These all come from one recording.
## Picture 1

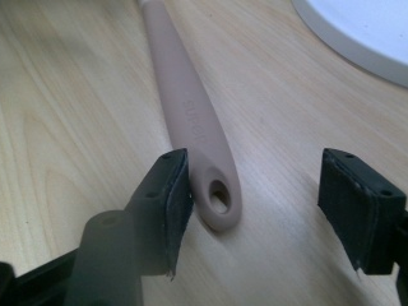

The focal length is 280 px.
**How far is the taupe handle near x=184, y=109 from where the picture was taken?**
Its depth is about 12.4 centimeters.

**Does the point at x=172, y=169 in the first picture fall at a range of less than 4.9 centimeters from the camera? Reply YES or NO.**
NO

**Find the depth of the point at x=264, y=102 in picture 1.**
13.6 centimeters.

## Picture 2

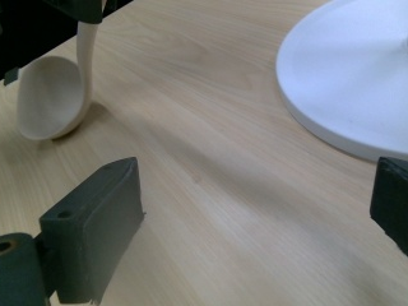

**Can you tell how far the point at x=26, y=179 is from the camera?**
The camera is 25.9 centimeters from the point at x=26, y=179.

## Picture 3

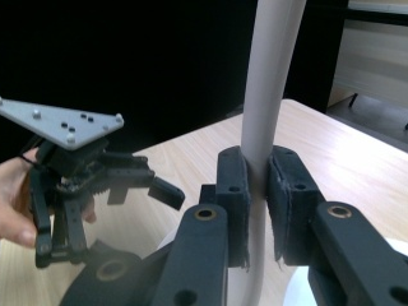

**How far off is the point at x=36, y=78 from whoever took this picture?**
Its depth is about 63.3 centimeters.

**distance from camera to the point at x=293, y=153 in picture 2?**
Estimated at 17.3 centimeters.

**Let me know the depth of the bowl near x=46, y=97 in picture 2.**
It's roughly 27.4 centimeters from the lens.

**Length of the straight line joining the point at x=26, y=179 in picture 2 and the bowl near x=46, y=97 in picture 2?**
Around 7.7 centimeters, point to point.

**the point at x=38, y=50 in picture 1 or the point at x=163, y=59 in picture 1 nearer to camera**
The point at x=163, y=59 in picture 1 is closer to the camera.

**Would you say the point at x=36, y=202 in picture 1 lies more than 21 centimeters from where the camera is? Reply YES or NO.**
NO

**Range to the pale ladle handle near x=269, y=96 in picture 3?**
Roughly 8.3 centimeters from the viewpoint.

